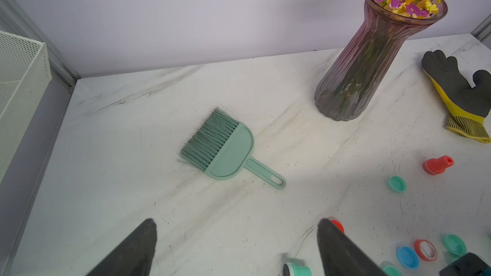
Along the gripper's pointing direction, would the green hand brush at <224, 151> lie beyond a 0.1 metres advance?
yes

vertical gripper-frame offset to the green stamp at <296, 274>?
Approximately 0.197 metres down.

The green hand brush at <224, 151> sideways from the fingers: how far?
Just about 0.028 metres to the left.

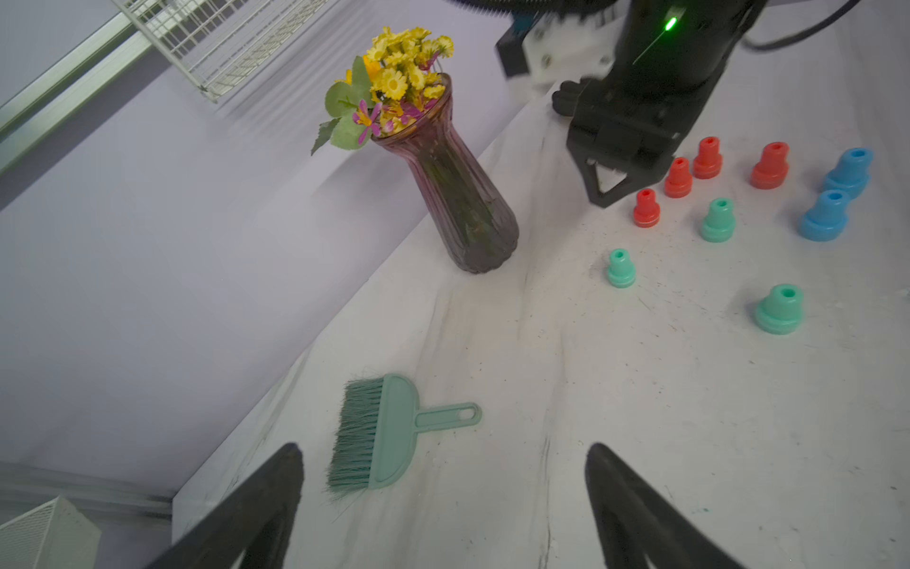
Along the gripper's pointing direction, would the brush at <383, 433> lie beyond a 0.5 metres advance?
no

The brush at <383, 433> sideways from the fingers: how far?
Just about 0.075 metres to the left.

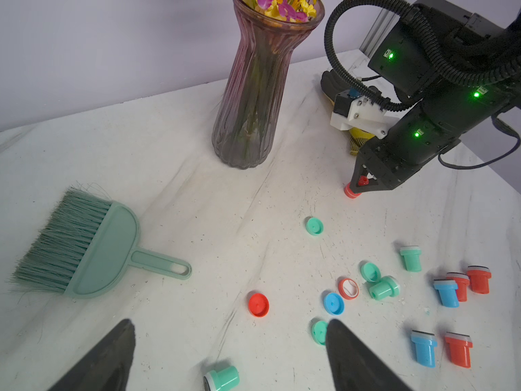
Along the gripper's pointing direction, would the loose green cap at <319, 331> lie beyond a 0.2 metres advance?
no

The mint-green hand brush at <96, 248> sideways from the fingers: how far?
Just about 0.174 metres to the left.

